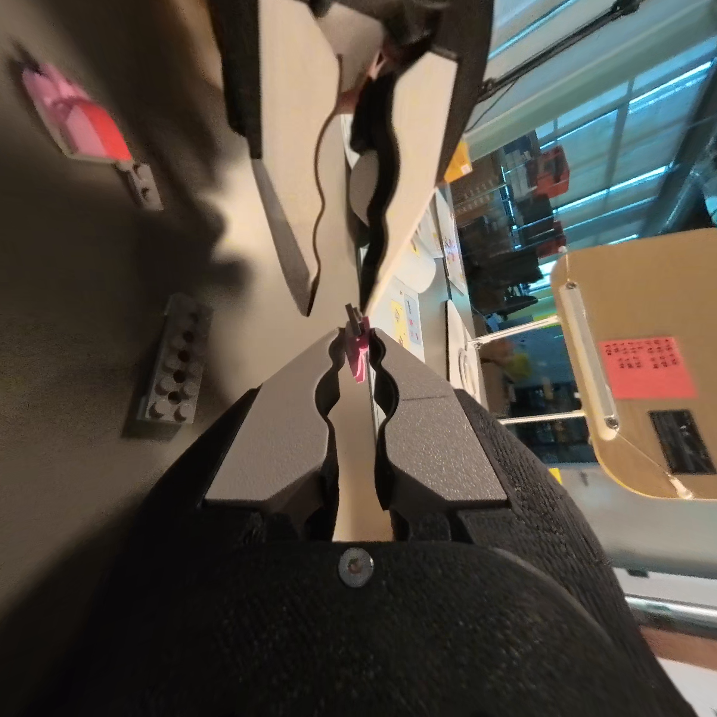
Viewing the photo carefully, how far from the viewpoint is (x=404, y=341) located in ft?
1.016

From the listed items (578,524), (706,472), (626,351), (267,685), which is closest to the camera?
(267,685)

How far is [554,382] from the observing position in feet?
14.277

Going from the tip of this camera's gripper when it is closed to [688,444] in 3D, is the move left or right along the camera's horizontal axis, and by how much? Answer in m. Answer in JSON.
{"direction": "right", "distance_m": 0.363}

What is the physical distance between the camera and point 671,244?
41.7cm

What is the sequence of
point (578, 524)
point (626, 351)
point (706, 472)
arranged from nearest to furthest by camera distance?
1. point (578, 524)
2. point (706, 472)
3. point (626, 351)

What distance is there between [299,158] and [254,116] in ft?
0.056

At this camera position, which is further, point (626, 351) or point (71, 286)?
point (626, 351)

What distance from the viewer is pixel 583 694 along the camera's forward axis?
0.125 feet

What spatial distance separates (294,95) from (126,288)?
0.286ft

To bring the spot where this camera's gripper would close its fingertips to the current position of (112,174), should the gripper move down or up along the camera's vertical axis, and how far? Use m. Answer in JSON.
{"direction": "up", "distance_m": 0.054}

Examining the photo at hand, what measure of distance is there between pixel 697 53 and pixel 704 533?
14.741ft

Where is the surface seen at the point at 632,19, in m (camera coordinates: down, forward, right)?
(-2.636, 2.340, 2.128)

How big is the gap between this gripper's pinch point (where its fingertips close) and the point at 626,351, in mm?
411

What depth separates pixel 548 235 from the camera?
13.901 feet

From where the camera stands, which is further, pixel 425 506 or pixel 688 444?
pixel 688 444

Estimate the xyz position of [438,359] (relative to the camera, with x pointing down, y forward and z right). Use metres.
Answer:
(0.001, 0.396, 0.106)

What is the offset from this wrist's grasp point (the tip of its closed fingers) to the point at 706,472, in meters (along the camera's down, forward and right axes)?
(0.134, 0.166, 0.369)

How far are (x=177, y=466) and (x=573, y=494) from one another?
4.221 m

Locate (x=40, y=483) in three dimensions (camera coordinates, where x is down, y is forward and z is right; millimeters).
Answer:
(34, 81, -86)

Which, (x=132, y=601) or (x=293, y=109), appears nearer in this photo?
(x=132, y=601)

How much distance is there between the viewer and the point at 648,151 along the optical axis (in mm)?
3860

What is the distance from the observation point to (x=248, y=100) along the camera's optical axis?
9.3 centimetres

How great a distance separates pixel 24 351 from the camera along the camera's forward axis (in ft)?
0.275

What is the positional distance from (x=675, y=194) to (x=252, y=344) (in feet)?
21.330

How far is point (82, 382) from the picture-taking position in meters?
0.093

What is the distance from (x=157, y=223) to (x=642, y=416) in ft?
1.607
